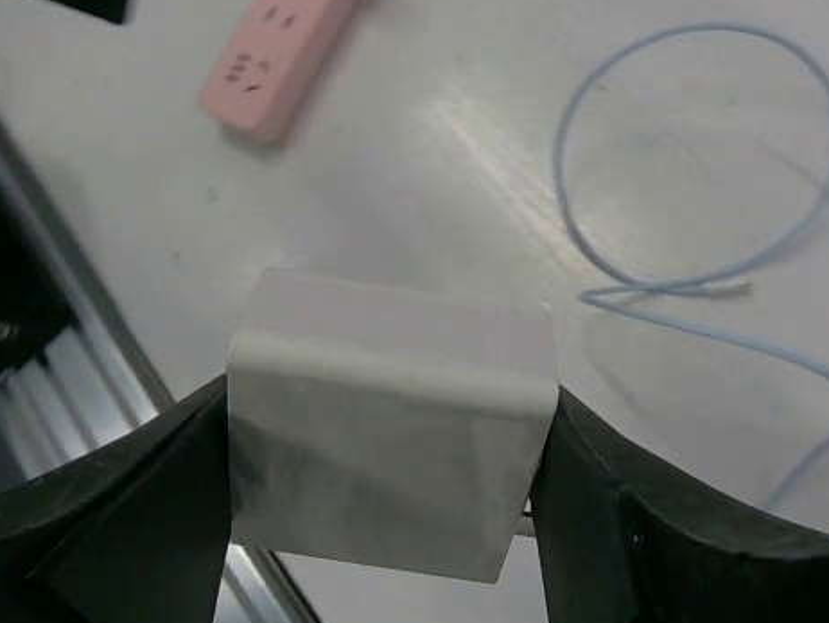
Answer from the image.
> If you read the image row by row starting at the bottom edge, which of the white charger block @ (392,412) or the pink socket strip comes up first?
the white charger block
> Would a depth camera at this viewpoint give the white charger block @ (392,412) a lesser depth reading than the pink socket strip?
yes
